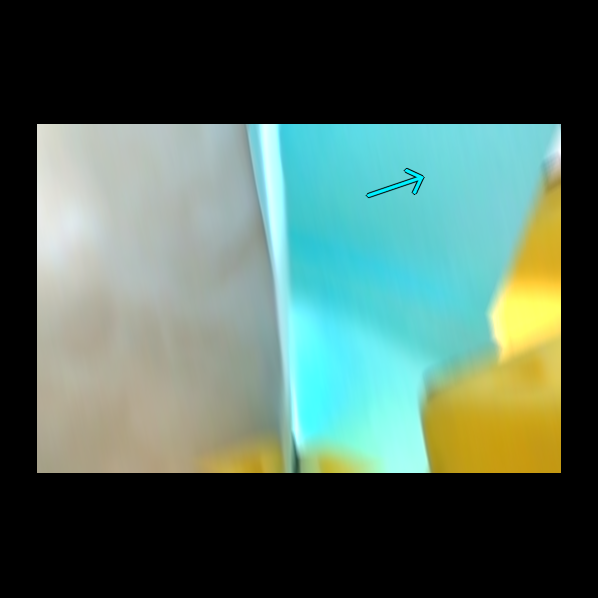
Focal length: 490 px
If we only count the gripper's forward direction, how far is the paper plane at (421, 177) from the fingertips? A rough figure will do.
26 millimeters.
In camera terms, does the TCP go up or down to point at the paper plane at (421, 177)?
Up.
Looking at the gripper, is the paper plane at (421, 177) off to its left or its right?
Right.
